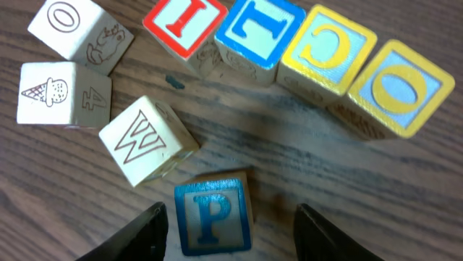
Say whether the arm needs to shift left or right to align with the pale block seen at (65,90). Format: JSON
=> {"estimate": "left"}
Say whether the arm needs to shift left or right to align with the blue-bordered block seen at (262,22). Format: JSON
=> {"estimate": "right"}
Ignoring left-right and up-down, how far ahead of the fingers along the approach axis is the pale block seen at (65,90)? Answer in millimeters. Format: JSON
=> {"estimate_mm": 36}
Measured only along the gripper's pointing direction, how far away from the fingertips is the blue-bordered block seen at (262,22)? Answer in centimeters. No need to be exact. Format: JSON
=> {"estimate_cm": 4}
